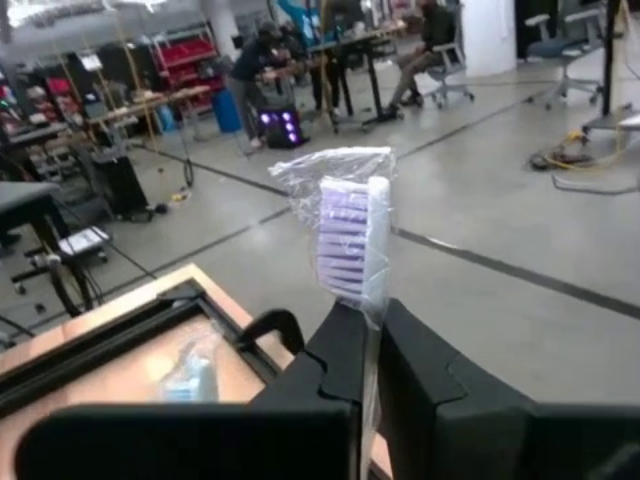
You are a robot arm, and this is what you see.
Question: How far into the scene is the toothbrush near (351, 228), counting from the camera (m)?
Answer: About 0.09 meters from the camera.

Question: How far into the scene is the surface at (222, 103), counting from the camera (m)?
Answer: About 6.11 meters from the camera.

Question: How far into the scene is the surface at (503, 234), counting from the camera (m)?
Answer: About 2.34 meters from the camera.

